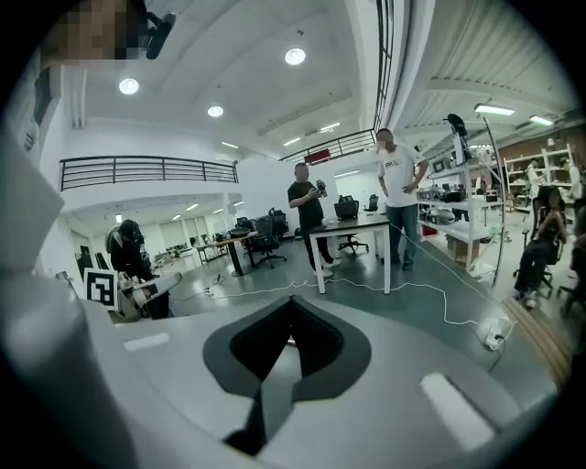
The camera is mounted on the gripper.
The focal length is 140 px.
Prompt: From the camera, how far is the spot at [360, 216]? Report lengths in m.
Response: 1.811

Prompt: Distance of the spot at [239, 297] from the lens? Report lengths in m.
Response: 1.788

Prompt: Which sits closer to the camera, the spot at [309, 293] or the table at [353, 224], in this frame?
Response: table at [353, 224]

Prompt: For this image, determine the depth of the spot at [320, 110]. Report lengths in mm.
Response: 5640

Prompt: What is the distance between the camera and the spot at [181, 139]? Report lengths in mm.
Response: 3990

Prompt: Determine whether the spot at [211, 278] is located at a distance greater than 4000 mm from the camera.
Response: no

